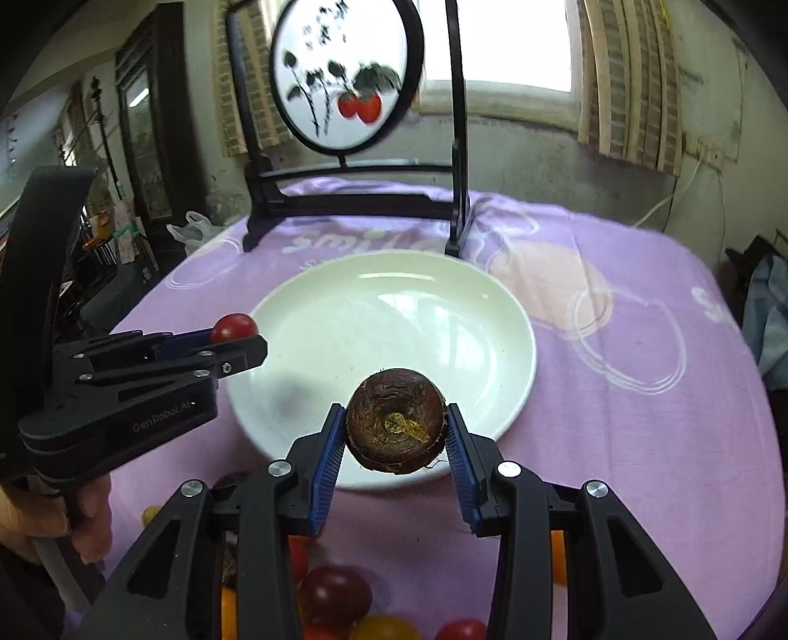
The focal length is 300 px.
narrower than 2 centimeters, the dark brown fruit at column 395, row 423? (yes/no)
no

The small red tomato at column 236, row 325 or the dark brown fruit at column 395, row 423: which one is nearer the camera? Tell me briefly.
I'd say the dark brown fruit.

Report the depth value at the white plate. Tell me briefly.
About 29.5 centimeters from the camera.

